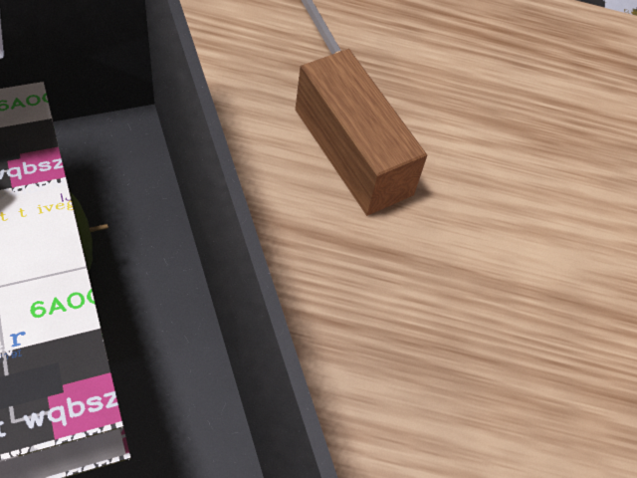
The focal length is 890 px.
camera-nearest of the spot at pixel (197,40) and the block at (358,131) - the block at (358,131)
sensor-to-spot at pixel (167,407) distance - 50.8 centimetres
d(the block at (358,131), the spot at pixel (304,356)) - 14.7 centimetres
